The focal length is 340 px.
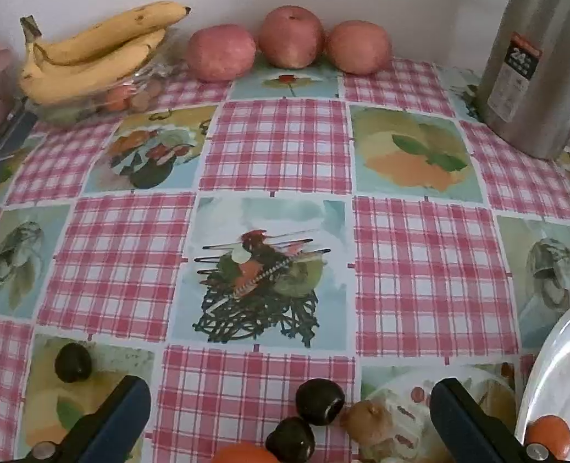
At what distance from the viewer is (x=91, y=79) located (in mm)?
297

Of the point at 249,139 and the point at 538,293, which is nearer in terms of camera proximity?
the point at 538,293

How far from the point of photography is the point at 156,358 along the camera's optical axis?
19.9cm

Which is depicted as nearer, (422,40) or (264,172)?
(264,172)

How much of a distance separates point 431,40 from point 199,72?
0.29 metres

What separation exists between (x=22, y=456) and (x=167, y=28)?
464mm

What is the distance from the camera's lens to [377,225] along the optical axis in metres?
0.25

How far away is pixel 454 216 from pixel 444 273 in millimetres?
55

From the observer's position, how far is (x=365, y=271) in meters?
0.23

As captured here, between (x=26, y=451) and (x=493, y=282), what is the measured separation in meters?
0.38

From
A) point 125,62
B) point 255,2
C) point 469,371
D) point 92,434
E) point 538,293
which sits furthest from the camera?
point 255,2

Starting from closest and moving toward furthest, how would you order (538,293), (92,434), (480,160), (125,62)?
1. (92,434)
2. (538,293)
3. (480,160)
4. (125,62)

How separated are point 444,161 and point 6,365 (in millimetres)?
421

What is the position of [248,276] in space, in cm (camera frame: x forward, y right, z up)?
(22.8, -2.5, -3.0)

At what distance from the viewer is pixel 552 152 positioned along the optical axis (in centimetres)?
28.2

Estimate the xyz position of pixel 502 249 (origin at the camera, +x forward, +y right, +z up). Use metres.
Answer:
(0.232, 0.175, -0.009)

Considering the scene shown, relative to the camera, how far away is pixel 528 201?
25.7 centimetres

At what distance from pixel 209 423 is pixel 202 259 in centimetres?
11.4

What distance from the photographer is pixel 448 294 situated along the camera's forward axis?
0.21 metres

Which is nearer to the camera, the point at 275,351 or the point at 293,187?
the point at 275,351

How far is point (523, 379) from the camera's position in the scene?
0.578 ft

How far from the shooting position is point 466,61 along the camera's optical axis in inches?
14.93

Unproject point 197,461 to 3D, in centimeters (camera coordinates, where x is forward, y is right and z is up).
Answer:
(16.2, -5.4, -13.5)
